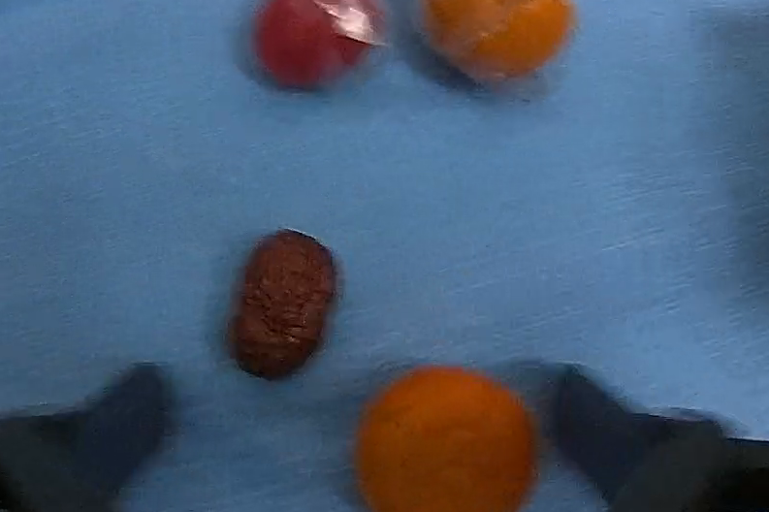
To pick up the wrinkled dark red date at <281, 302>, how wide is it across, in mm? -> Around 23 millimeters, I'd say.
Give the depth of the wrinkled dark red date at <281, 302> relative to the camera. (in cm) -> It's about 15.0 centimeters away.
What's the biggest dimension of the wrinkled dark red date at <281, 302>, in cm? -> Probably 3.2 centimeters.
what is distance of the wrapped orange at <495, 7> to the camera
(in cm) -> Its depth is about 16.5 centimeters.
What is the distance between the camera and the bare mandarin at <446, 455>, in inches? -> It's 5.2 inches away.
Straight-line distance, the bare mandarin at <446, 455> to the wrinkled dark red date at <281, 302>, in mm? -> Estimated: 47 millimeters.
